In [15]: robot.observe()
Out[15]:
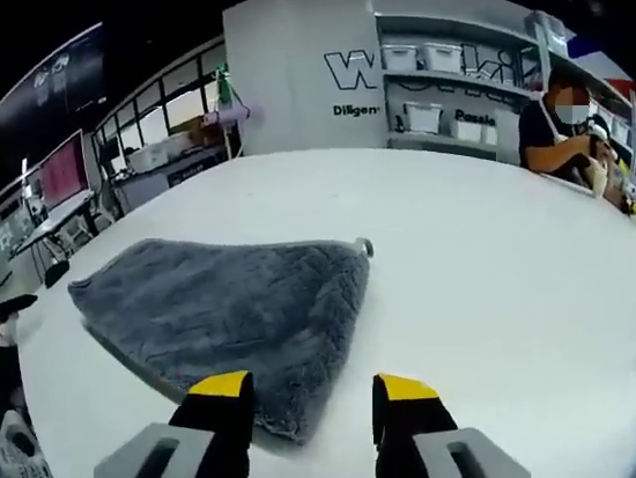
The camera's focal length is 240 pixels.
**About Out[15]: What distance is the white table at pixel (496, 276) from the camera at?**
0.226 m

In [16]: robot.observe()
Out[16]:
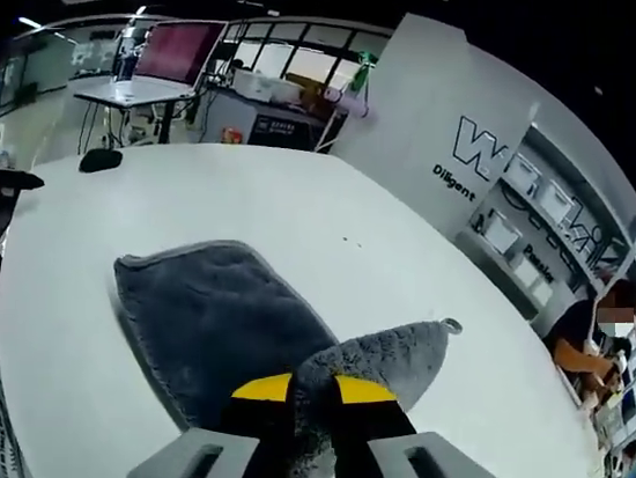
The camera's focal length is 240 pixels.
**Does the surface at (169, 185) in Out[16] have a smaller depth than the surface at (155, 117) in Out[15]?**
yes

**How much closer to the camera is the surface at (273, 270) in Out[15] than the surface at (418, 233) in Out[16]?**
0.528 m

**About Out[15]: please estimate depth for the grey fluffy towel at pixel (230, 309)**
0.194 m

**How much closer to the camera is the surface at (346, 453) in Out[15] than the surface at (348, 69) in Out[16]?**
2.834 m

